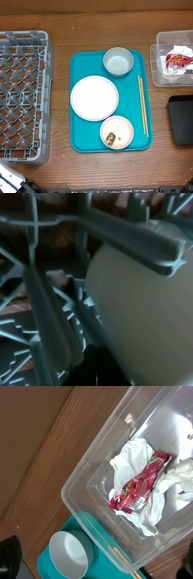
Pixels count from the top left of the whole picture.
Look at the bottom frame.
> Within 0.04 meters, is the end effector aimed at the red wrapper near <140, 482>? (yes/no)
No
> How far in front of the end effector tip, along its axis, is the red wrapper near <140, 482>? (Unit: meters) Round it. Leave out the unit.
0.21
